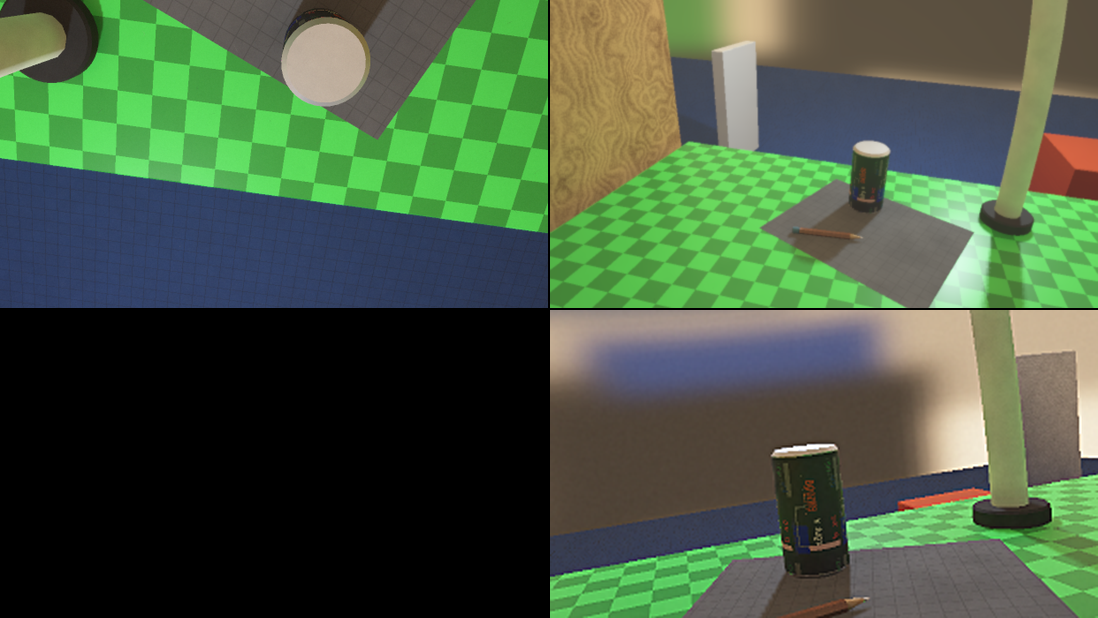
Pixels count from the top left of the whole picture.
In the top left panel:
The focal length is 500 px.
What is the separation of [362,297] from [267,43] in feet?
3.596

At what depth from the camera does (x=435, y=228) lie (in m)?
1.342

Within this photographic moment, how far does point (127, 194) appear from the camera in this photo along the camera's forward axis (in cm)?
134.4

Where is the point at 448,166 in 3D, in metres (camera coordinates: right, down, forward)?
(0.181, 0.013, 0.521)

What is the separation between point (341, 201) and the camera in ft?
1.767

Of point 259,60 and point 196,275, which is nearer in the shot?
point 259,60

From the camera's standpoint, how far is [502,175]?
0.522 meters

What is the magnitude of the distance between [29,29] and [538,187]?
0.508 meters

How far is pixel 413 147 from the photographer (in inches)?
20.31

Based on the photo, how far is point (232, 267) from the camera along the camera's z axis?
140.6 centimetres

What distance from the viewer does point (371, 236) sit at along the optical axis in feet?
4.452

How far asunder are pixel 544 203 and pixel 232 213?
91.6cm

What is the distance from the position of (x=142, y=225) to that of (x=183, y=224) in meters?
0.112

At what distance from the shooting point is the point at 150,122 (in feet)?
1.699

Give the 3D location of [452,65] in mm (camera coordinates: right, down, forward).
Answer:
(173, -86, 487)

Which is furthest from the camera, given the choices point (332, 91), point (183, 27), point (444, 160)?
point (444, 160)

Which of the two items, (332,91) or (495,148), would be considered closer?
(332,91)
